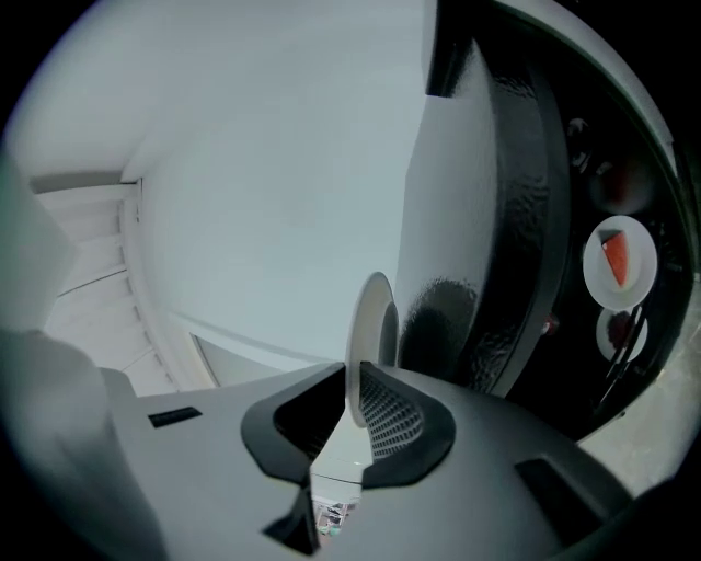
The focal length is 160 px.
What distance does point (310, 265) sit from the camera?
0.46 meters

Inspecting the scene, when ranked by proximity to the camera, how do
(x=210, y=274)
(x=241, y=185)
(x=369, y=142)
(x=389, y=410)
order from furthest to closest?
(x=210, y=274)
(x=241, y=185)
(x=369, y=142)
(x=389, y=410)

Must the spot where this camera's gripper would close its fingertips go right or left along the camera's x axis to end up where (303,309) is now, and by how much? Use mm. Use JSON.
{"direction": "left", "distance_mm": 145}

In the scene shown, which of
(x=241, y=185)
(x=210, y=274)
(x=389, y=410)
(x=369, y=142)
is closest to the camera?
(x=389, y=410)

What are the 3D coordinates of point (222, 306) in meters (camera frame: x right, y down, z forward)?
(-0.549, 0.103, 0.600)

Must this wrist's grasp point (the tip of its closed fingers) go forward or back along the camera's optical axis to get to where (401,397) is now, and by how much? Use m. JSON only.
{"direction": "back", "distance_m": 0.043}

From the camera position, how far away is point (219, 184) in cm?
42.6

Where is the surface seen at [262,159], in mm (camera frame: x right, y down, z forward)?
(-255, -351, 376)

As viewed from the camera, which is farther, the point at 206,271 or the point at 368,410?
the point at 206,271

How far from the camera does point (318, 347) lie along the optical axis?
556 millimetres

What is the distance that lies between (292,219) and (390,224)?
0.26m

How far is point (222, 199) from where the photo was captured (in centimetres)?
44.3

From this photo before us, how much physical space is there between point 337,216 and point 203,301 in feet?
2.47

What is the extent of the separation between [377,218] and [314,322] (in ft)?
1.20

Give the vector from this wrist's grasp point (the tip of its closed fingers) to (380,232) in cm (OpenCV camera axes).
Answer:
(7.8, -17.4, 28.7)

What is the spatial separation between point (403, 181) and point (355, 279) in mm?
276

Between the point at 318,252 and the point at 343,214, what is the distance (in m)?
0.12

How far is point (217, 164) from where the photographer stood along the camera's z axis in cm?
40.3

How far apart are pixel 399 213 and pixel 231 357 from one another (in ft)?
4.41

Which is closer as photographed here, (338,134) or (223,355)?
(338,134)

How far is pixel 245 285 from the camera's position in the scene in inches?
20.97

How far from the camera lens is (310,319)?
52.0cm

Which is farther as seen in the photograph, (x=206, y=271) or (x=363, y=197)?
(x=206, y=271)

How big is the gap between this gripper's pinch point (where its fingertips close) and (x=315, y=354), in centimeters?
52.2

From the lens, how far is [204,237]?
0.51 meters

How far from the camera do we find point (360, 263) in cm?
42.9

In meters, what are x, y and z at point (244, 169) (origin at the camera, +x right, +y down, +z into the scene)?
(-0.324, -0.343, 0.394)
